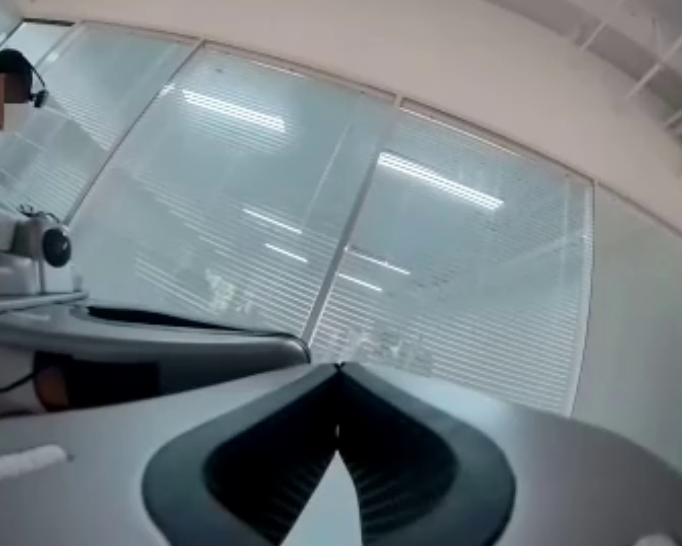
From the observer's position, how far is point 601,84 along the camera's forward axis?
1407 mm

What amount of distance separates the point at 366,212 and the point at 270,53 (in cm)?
96.8

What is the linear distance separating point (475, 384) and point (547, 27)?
7.291 feet

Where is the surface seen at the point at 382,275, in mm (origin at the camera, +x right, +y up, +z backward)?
(153, -9, -1127)

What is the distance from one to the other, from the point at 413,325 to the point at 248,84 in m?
1.300

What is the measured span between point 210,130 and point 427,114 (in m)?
1.005

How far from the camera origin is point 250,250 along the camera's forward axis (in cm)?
111.5

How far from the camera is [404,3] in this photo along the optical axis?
1384mm

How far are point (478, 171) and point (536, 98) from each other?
672 mm

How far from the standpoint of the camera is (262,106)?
122.8cm

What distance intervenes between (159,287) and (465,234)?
1.210 m

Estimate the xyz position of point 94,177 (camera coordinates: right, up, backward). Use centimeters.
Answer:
(-111.4, 38.6, -110.7)

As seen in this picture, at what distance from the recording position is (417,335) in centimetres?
109.2

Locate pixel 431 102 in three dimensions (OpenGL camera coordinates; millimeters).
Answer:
(435, 792, -1269)

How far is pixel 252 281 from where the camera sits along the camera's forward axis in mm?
1097

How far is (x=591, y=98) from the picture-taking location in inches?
53.96

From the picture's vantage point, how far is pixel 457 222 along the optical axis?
1.187m

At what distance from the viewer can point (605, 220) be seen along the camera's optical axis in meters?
1.235
